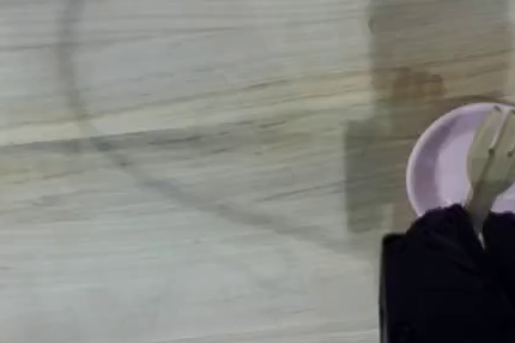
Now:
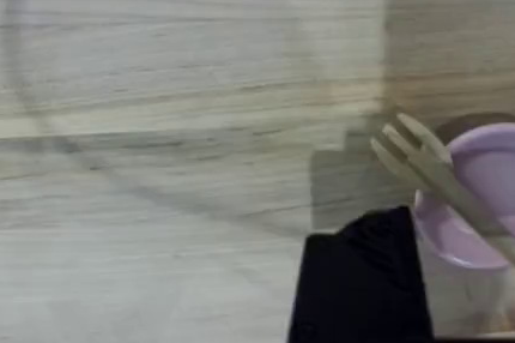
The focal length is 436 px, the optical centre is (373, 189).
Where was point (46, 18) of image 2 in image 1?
[83, 36]
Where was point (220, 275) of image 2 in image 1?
[237, 258]
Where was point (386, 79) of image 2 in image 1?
[373, 71]
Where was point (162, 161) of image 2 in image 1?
[182, 154]
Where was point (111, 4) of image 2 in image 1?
[137, 20]
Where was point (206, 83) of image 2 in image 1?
[218, 83]
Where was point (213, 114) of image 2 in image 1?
[225, 110]
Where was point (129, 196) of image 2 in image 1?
[155, 187]
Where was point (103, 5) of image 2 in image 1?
[130, 22]
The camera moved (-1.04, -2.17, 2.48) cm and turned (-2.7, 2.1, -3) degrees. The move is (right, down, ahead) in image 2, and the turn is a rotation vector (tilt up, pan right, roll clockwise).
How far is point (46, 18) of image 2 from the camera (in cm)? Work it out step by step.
Same point in image 1: (83, 36)
Lens distortion: small
Without the rotation = (83, 36) rotated by (2.7, -2.1, 3) degrees = (63, -8)
Parallax in y = -8 − 18 = -26 px
Pixels from centre = -8 − 189 = -197 px
Depth = (focal length × move down − pixels from centre × move ahead) ÷ parallax = (436 × (-2.17) − (-197) × 2.48) ÷ (-26) = (-946.12 − (-488.56)) ÷ (-26) = -457.56 ÷ (-26) = 17.6 cm
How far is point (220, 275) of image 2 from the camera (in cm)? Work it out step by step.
Same point in image 1: (237, 258)
Lens distortion: small
Without the rotation = (237, 258) rotated by (2.7, -2.1, 3) degrees = (217, 230)
Parallax in y = 230 − 275 = -45 px
Pixels from centre = 230 − 189 = 41 px
Depth = (focal length × move down − pixels from centre × move ahead) ÷ parallax = (436 × (-2.17) − 41 × 2.48) ÷ (-45) = (-946.12 − 101.68) ÷ (-45) = -1047.8 ÷ (-45) = 23.3 cm
